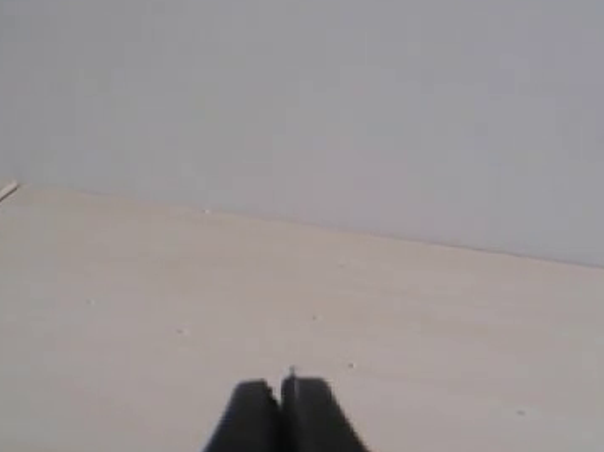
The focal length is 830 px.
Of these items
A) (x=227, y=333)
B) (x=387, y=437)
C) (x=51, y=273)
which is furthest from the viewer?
(x=51, y=273)

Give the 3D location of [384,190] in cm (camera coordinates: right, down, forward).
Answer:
(7.0, -3.0, 71.0)

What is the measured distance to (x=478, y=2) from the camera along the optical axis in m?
0.624

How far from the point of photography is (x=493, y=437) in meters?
0.487

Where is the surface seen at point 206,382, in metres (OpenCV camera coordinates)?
(-0.059, 0.097, 0.511)

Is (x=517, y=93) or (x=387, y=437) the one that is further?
(x=517, y=93)

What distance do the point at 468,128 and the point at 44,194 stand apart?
1.267 feet

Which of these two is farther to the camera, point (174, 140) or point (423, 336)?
point (174, 140)

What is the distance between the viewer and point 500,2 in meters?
0.621

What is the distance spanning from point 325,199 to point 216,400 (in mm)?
272

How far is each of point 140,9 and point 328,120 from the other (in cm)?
17.9

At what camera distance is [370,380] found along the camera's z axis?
20.79 inches

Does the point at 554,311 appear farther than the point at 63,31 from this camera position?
No

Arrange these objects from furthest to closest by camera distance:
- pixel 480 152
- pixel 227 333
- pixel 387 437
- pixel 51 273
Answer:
1. pixel 480 152
2. pixel 51 273
3. pixel 227 333
4. pixel 387 437

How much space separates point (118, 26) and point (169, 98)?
2.83 inches

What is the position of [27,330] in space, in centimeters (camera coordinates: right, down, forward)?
(-18.3, 7.0, 54.9)

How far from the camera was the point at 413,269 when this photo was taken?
67.7cm

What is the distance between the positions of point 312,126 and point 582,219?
0.770ft

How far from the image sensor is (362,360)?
0.549 m

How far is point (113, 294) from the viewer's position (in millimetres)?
600

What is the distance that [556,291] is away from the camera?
0.663 meters

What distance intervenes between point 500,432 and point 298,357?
0.134 m

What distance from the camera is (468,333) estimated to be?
23.31 inches
